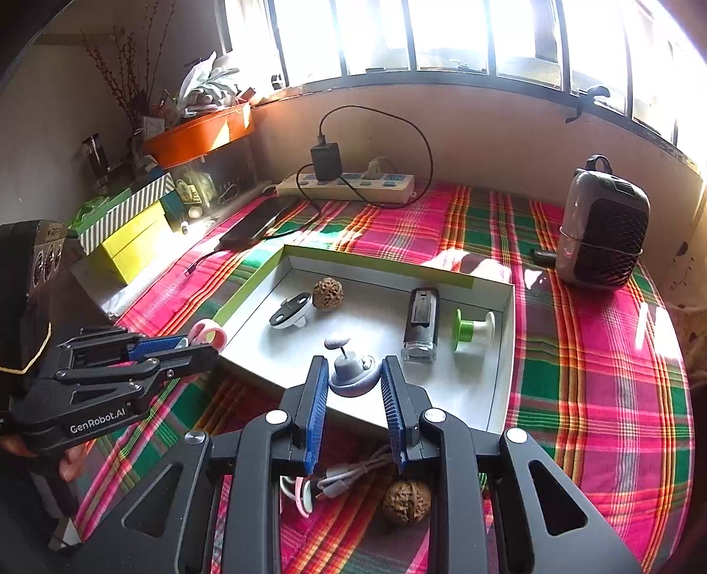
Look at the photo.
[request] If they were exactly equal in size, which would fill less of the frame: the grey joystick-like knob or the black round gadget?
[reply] the black round gadget
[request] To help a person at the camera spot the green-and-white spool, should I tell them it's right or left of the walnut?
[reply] right
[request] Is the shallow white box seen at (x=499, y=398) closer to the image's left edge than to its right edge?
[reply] no
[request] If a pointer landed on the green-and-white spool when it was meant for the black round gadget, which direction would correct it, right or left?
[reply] left
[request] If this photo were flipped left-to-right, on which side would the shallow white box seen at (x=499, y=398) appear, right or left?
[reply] left
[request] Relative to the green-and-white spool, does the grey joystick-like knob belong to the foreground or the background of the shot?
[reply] the foreground
